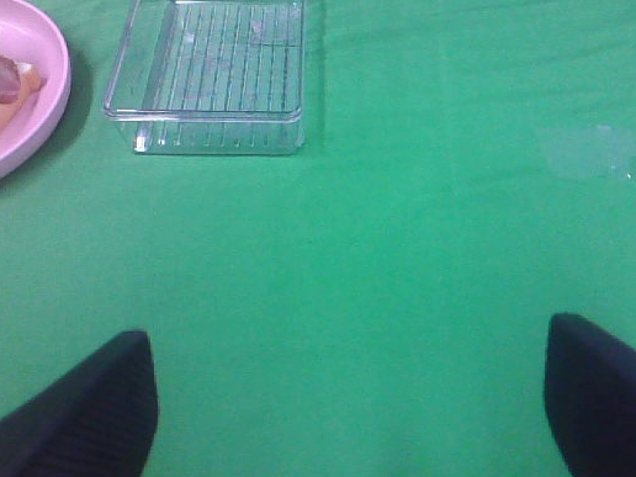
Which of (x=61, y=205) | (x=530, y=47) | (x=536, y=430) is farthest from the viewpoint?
(x=530, y=47)

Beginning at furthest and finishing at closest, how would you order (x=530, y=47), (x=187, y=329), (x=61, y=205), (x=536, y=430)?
(x=530, y=47)
(x=61, y=205)
(x=187, y=329)
(x=536, y=430)

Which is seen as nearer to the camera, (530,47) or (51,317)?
(51,317)

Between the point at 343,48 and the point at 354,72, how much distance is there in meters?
0.03

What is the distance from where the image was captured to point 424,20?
1.712ft

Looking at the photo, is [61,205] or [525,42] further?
[525,42]

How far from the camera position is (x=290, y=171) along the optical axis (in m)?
0.44

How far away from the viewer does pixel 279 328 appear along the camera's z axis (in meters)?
0.37

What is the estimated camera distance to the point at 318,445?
1.112ft

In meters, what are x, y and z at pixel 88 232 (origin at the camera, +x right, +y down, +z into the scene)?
(-0.150, -0.004, 0.411)

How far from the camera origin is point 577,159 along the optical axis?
44.1 centimetres

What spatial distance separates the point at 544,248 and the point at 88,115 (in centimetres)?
34.1

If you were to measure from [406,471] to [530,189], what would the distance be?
0.21 m

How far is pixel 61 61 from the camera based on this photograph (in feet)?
1.53

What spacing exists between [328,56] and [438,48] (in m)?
0.09

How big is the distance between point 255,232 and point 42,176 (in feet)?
0.51

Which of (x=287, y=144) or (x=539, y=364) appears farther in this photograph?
(x=287, y=144)

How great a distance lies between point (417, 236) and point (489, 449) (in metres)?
0.14

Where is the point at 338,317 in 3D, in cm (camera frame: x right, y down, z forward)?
(1.2, 4.8, 37.7)

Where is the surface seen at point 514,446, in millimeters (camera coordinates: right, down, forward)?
(106, 112, 337)

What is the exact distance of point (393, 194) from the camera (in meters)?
0.43

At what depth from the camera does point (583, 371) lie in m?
0.10

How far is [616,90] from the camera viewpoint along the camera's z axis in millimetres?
477
